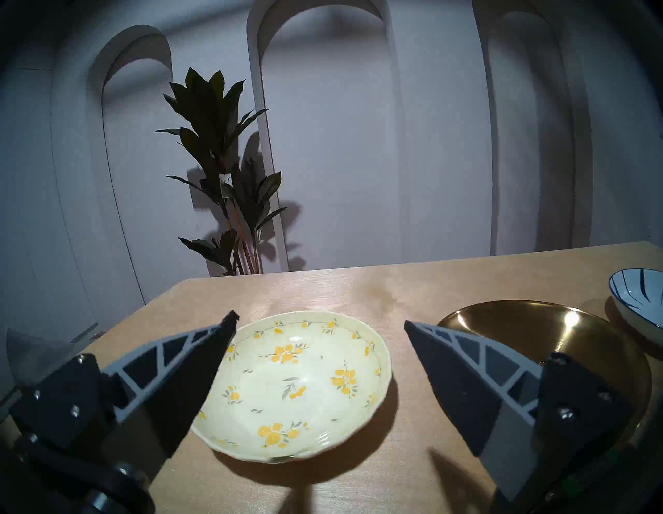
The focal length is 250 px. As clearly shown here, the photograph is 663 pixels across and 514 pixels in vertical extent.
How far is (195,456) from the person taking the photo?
0.547 feet

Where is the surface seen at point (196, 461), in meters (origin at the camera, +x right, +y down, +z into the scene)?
(-0.098, 0.158, 0.163)

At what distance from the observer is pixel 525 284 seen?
0.360 metres

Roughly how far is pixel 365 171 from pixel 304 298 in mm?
1326

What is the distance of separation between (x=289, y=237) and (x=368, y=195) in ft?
1.968

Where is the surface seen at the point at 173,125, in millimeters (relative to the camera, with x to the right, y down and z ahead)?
(-1026, -876, 1551)

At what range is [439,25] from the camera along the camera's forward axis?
3.686 feet

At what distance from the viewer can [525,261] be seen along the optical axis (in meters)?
0.442

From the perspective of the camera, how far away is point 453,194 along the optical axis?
1387 mm

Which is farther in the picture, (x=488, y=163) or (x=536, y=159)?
(x=536, y=159)

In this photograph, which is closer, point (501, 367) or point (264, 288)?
point (501, 367)

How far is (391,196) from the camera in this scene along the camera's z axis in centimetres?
159.9

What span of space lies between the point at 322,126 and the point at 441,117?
2.275ft

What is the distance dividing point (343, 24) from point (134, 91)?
1.498 m

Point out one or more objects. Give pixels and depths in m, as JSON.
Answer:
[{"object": "pale-yellow floral plate", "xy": [294, 380], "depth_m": 0.234}, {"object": "gold metal plate", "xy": [502, 322], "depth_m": 0.269}]

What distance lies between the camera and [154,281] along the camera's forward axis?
1.906 m

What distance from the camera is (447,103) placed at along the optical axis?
1.249 m

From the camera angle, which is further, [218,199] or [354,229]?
[354,229]
